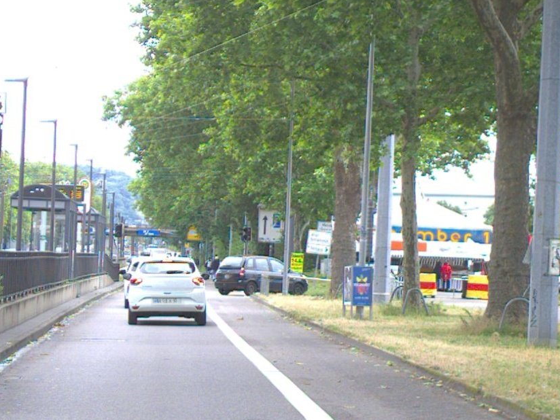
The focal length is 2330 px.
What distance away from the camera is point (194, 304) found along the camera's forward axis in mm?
50306

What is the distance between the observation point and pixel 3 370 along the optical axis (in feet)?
95.7

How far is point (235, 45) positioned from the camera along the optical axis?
59.0m

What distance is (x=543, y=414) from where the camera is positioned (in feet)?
71.1

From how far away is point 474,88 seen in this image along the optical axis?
57.0 meters

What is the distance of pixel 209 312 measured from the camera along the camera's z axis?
50.6 meters

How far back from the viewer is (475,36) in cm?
5160

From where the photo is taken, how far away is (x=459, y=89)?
60.0 meters

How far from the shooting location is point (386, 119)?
2546 inches

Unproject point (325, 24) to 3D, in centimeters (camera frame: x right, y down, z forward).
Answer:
(110, -439, 5570)
